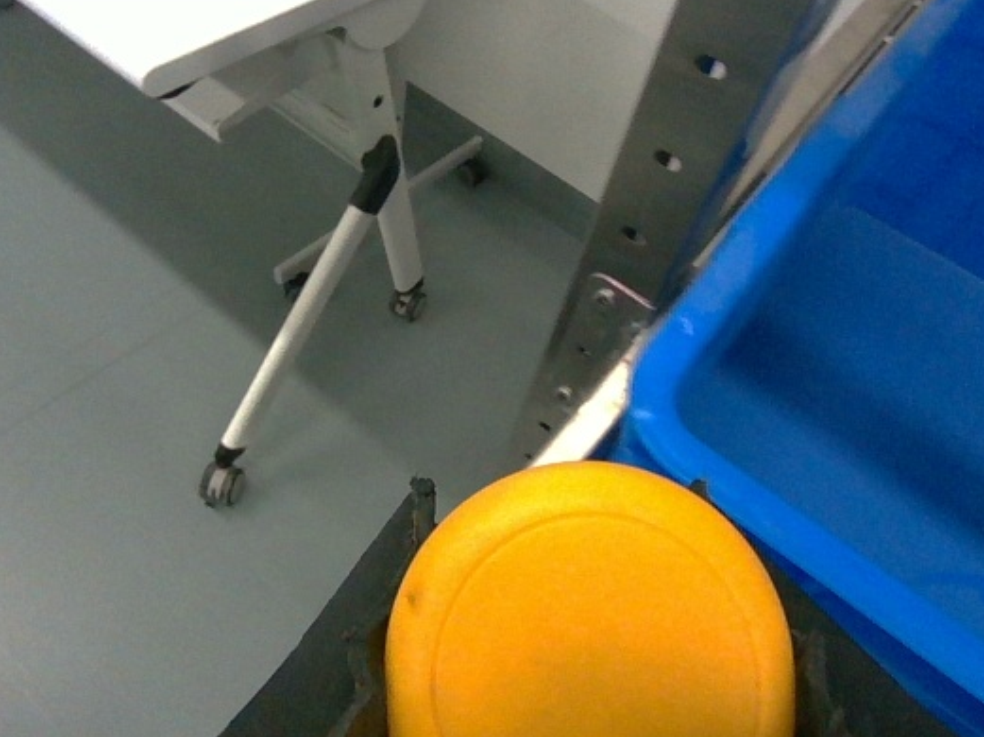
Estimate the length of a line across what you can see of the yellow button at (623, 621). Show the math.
Physical size ≈ 3.6 cm
Edges: (391, 621), (784, 621)
Size in the image = 784 - 391 = 393 px
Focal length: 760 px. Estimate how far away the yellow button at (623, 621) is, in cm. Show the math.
Depth = focal length · physical size / size in the image = 760 · 3.6 / 393 = 7.0 cm
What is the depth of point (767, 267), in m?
0.278
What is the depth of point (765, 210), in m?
0.291
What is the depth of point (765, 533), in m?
0.217
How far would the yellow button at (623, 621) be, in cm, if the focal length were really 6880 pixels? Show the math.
Depth = focal length · physical size / size in the image = 6880 · 3.6 / 393 = 63.0 cm
